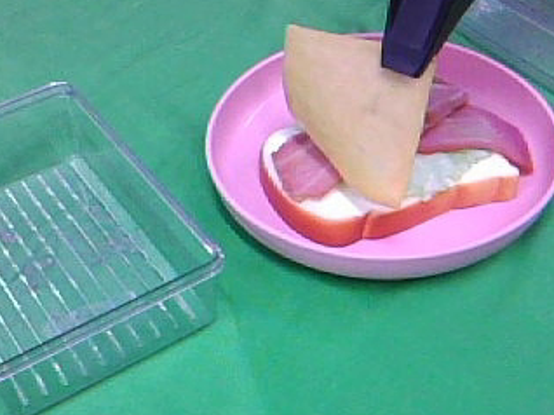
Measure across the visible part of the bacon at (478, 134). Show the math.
Real size ≈ 5.8 cm
Endpoints: (435, 126), (527, 145)
Size in the image = √((527 − 435)² + (145 − 126)²) = 94 px
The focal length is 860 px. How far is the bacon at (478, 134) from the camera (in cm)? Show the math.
Depth = focal length × real size ÷ size in the image = 860 × 5.8 ÷ 94 = 53.1 cm
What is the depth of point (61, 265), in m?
0.499
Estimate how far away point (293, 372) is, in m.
0.442
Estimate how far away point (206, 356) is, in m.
0.452
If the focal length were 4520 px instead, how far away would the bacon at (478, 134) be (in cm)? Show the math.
Depth = focal length × real size ÷ size in the image = 4520 × 5.8 ÷ 94 = 278.9 cm
